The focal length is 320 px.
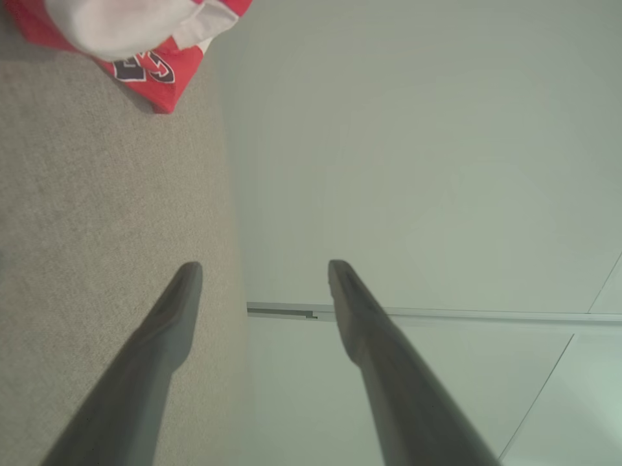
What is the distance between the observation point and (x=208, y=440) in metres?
0.324

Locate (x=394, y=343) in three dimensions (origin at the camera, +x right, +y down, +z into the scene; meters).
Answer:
(0.019, 0.025, 0.074)

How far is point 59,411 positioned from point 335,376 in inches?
40.45

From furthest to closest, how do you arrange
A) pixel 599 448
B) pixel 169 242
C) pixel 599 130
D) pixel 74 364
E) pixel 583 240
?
pixel 599 448, pixel 583 240, pixel 599 130, pixel 169 242, pixel 74 364

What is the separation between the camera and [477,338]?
0.943m

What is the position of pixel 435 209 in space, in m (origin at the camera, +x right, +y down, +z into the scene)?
(0.284, -0.054, 0.782)

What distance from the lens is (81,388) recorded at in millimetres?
140

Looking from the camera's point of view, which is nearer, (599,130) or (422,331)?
(599,130)

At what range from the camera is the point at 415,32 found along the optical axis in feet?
1.993

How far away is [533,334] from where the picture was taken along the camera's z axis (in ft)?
3.067

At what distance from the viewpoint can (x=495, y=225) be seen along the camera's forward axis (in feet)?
2.637

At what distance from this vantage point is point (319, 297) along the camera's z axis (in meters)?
0.905

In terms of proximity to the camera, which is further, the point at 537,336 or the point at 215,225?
the point at 537,336

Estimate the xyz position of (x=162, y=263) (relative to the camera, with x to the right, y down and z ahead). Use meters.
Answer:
(-0.109, 0.023, 0.222)

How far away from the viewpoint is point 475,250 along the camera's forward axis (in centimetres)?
83.5

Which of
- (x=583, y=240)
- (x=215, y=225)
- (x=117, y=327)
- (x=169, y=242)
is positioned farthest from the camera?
(x=583, y=240)

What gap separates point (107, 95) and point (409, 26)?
1.978 ft

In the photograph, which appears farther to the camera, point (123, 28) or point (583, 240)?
point (583, 240)

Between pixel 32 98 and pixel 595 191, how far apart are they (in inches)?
38.58

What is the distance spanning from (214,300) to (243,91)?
0.465m

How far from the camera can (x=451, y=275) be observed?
2.847 feet

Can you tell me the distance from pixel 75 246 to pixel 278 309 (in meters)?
0.820

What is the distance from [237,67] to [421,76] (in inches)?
13.88
